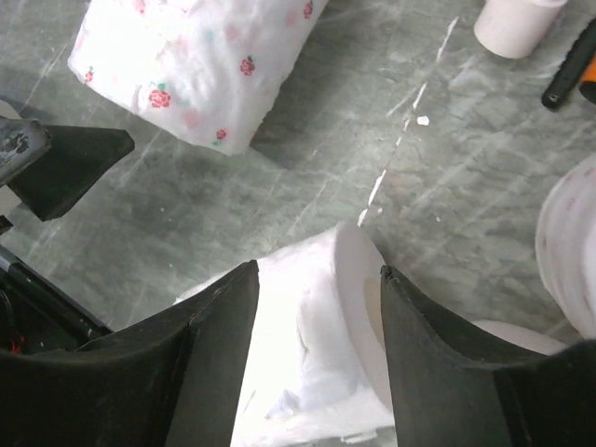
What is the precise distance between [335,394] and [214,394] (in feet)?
0.251

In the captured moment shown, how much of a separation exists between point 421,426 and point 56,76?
0.414 m

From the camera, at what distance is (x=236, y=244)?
302mm

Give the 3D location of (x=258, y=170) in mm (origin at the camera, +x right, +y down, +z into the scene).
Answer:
(-27, -37, 291)

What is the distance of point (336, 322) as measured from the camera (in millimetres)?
165

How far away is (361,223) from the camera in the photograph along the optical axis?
0.260 meters

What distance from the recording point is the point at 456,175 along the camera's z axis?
0.234 m

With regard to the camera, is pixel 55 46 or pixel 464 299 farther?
pixel 55 46

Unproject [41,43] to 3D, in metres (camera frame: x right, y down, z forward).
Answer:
(-0.229, -0.162, 0.379)

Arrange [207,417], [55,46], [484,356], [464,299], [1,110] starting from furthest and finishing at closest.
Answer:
1. [55,46]
2. [1,110]
3. [464,299]
4. [207,417]
5. [484,356]

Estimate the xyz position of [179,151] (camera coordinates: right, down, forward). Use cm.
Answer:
(-9.1, -5.6, 31.9)

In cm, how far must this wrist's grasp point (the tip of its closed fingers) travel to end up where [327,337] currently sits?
3.3

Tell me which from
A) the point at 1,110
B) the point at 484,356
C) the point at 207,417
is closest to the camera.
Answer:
the point at 484,356

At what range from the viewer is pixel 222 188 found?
305 millimetres

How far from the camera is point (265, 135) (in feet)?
0.942

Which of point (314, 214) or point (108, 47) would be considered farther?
point (314, 214)

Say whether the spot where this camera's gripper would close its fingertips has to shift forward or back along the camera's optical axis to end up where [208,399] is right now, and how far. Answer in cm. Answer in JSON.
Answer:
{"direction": "back", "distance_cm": 5.5}

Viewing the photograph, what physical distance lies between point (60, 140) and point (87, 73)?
65mm

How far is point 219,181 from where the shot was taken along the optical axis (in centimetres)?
30.6

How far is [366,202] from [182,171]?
0.487ft

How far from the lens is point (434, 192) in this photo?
0.240m

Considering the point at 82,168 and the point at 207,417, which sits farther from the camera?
the point at 82,168

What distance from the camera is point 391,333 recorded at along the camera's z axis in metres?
0.117

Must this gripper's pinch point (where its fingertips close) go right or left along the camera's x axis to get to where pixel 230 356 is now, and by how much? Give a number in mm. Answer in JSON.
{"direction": "left", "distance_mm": 25}

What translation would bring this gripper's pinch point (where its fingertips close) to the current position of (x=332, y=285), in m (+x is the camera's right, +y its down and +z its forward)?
(0.008, 0.008, 0.022)

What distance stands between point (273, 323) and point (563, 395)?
151mm

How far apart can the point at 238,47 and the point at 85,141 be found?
119 mm
